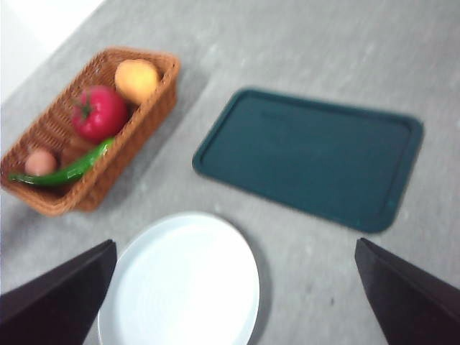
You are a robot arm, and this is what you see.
What move do the gripper fingers need, in their own frame, to reach the white plate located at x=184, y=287 in mm? Answer: left by 58, down by 181, forward by 188
How far is it, along the gripper's heading, from the fingertips to the tomato in mm? Answer: 369
Looking at the image, how far left or right of the fingertips is the tomato in mm? Answer: left by 199
